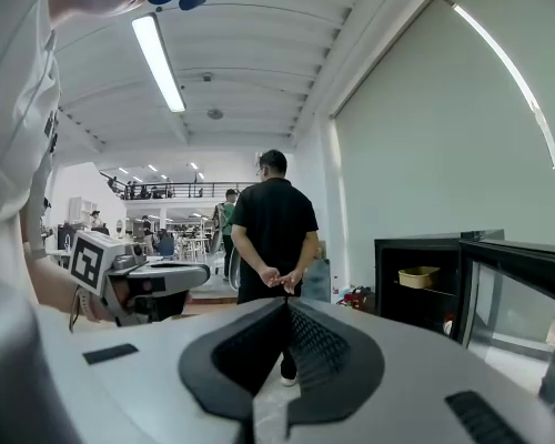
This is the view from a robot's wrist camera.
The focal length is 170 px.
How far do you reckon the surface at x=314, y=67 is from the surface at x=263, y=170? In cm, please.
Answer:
165.5 centimeters
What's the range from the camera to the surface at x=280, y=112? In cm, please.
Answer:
247.3 centimeters
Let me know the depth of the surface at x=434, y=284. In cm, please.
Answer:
43.3 centimeters
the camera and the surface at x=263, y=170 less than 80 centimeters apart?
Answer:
no
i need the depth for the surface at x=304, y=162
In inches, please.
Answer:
103.8 inches
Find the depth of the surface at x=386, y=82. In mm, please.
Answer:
1040 millimeters
